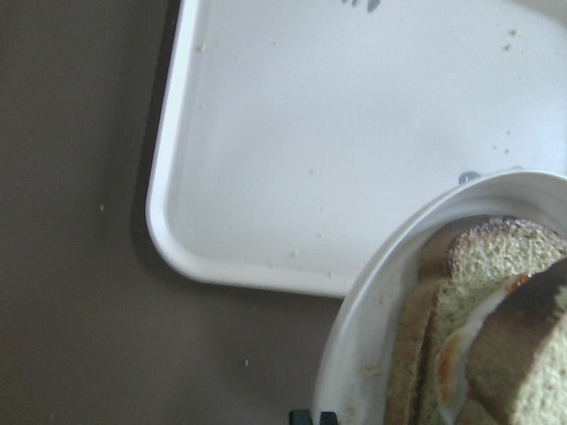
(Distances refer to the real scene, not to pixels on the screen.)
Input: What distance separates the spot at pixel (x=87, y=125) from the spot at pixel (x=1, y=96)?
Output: My estimate is 3.9 centimeters.
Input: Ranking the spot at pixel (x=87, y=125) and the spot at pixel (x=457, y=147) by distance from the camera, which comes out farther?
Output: The spot at pixel (x=457, y=147), I'd say.
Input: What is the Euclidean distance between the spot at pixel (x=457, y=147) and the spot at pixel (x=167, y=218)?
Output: Somewhere around 18.8 centimeters.
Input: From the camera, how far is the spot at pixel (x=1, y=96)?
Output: 19.3 centimeters.
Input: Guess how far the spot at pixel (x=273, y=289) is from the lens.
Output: 22.7 centimeters, roughly.
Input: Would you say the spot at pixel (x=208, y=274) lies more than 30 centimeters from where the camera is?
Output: no
